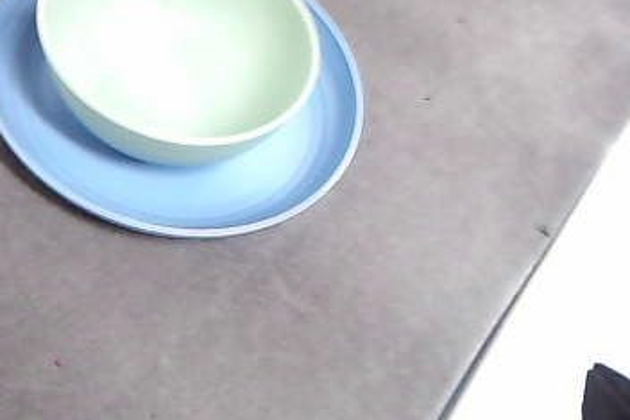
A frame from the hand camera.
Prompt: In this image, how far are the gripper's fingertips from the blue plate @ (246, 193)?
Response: 298 millimeters

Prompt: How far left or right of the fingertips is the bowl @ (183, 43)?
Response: Left 60 millimeters

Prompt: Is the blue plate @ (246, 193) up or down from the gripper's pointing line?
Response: Down

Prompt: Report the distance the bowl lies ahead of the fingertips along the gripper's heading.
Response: 364 millimeters

